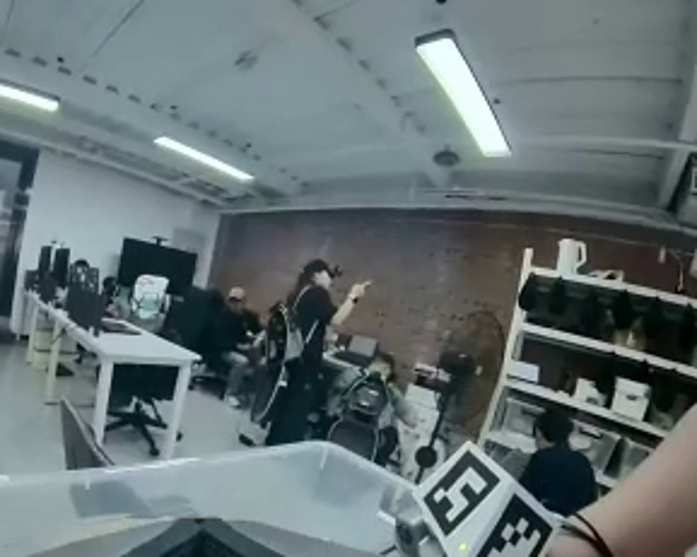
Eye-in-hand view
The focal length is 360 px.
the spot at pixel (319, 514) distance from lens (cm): 52
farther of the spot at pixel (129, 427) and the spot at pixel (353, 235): spot at pixel (353, 235)
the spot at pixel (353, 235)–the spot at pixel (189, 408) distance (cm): 273
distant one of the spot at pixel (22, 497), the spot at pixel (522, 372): spot at pixel (522, 372)
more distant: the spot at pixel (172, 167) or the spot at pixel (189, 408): spot at pixel (172, 167)
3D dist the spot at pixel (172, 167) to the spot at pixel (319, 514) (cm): 468
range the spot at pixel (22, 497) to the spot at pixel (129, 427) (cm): 244
